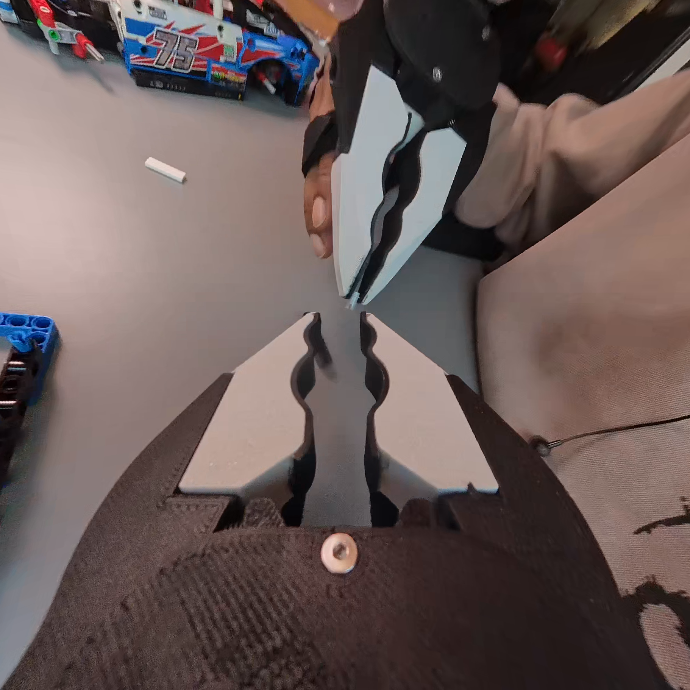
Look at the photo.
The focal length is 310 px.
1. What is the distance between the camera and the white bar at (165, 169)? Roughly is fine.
21cm
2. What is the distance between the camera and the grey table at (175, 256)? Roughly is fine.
19cm
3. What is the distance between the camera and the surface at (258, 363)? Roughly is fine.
10cm
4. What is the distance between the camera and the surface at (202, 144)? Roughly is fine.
25cm
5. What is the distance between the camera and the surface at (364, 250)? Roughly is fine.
15cm
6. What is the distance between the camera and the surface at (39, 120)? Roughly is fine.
19cm
